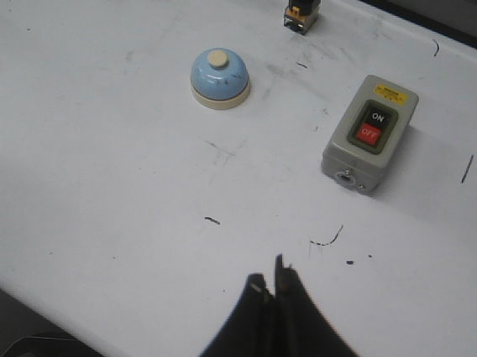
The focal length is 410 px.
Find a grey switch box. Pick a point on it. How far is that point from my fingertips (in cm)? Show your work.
Where the fingertips would meet: at (276, 304), depth ≈ 11.7 cm
Grey switch box: at (361, 147), depth ≈ 36.1 cm
Forward = object depth − fingertip depth = 36.1 − 11.7 = 24.4 cm
Right of the fingertips ≈ 8.0 cm
Down from the fingertips ≈ -7.1 cm
Straight-line distance = √(forward² + right² + down²) = √(24.4² + 8.0² + (-7.1)²) = 26.6 cm
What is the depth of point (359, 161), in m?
0.362
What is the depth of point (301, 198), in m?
0.395
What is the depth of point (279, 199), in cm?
39.3
